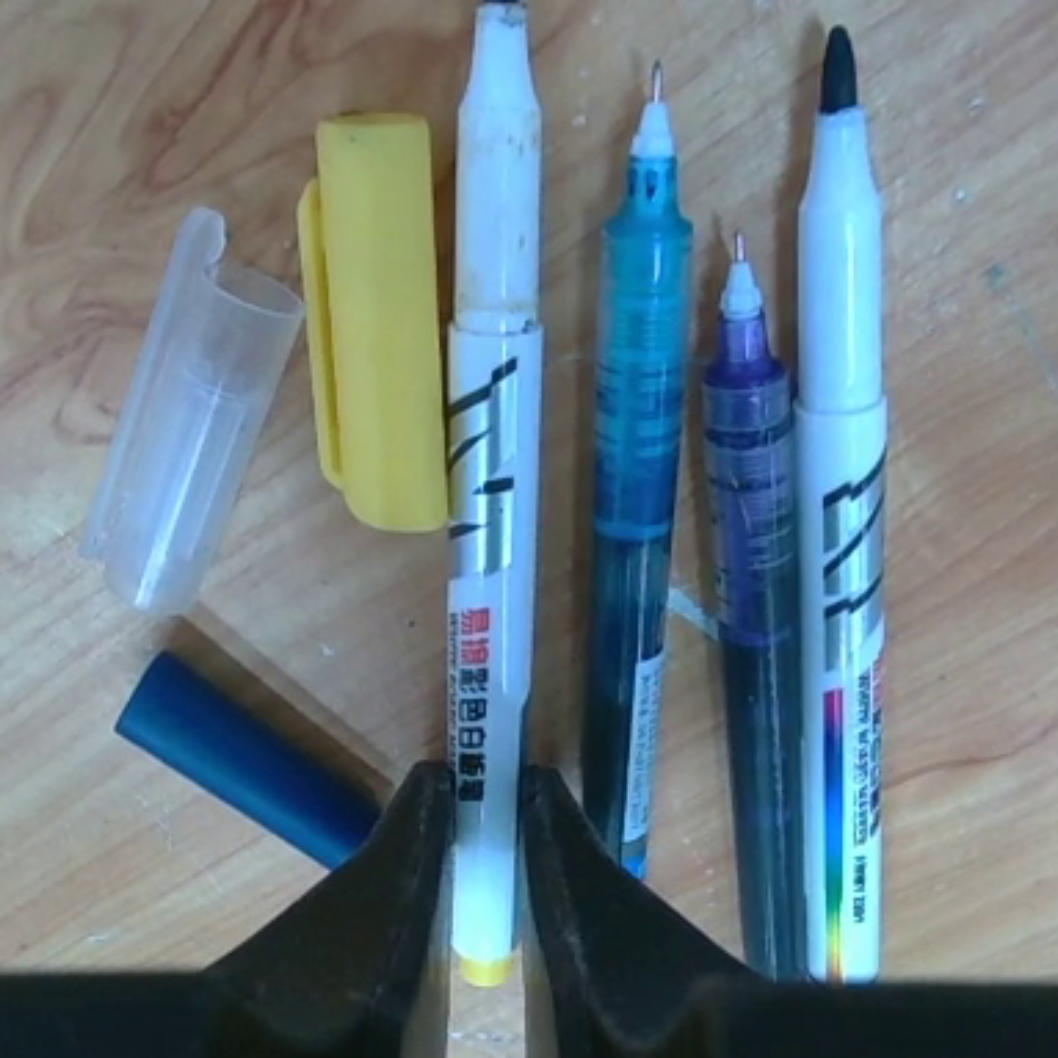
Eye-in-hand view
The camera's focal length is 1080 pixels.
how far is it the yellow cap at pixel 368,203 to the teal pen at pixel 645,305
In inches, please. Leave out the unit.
1.2

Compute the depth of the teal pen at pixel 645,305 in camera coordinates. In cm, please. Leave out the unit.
11.0

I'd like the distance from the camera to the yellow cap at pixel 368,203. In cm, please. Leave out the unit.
10.5

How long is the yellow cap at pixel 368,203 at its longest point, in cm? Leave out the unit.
4.1

